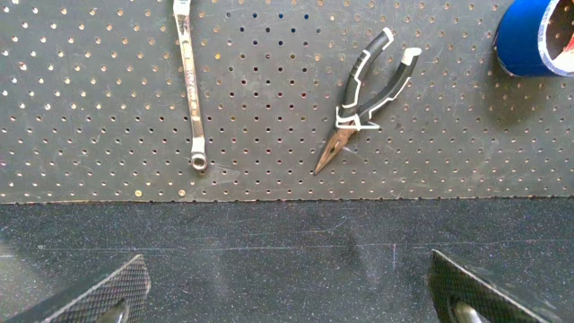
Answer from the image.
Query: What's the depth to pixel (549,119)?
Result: About 33.9 cm
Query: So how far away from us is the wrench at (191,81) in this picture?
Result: About 29.9 cm
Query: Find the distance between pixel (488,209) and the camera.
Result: About 35.7 cm
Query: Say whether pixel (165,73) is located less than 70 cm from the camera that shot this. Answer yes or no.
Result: Yes
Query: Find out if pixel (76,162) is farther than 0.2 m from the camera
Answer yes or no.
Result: Yes
